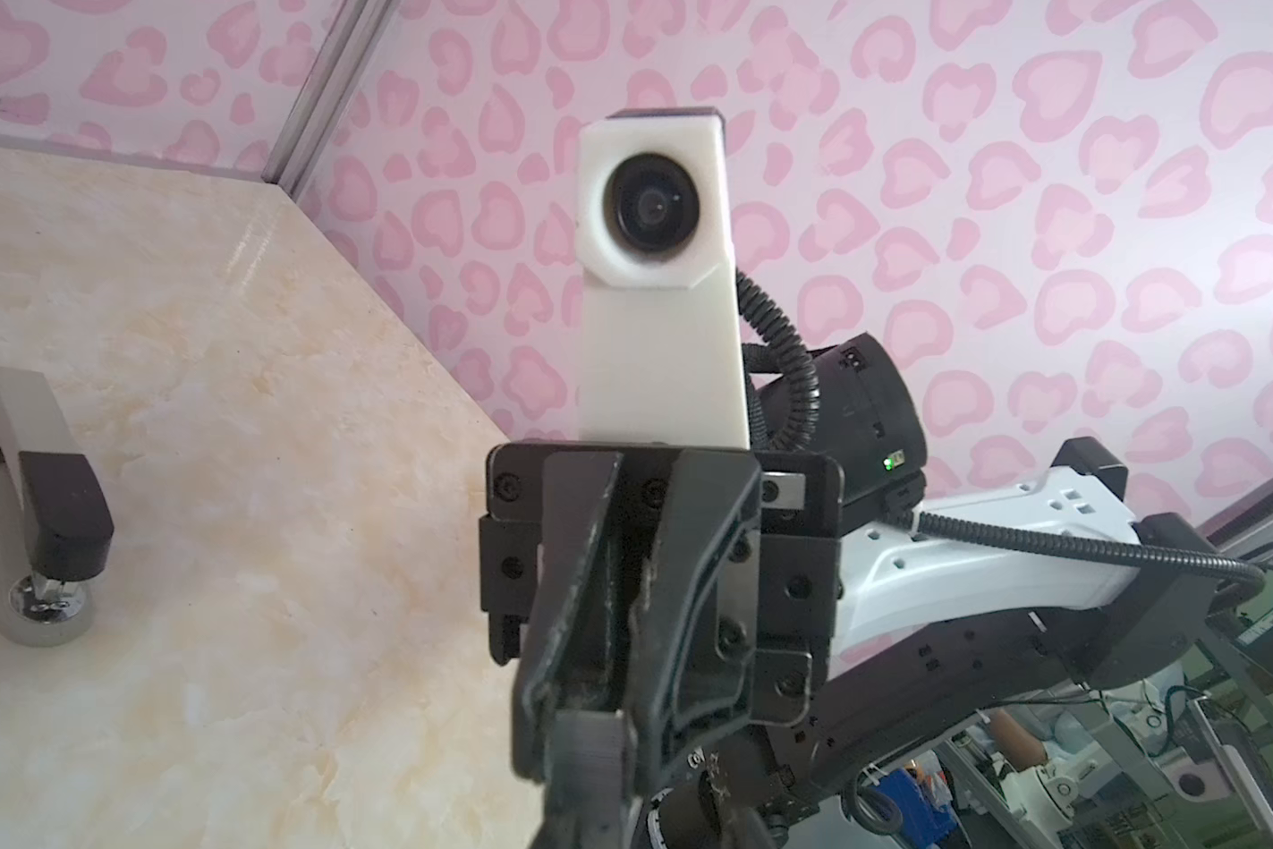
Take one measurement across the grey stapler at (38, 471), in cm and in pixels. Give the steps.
Real span ≈ 15.1 cm
Edges: (23, 369), (63, 643)
Span in pixels = √((63 - 23)² + (643 - 369)²) = 277 px
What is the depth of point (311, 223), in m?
0.713
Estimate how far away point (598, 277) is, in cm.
15.4
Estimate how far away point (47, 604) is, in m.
0.312
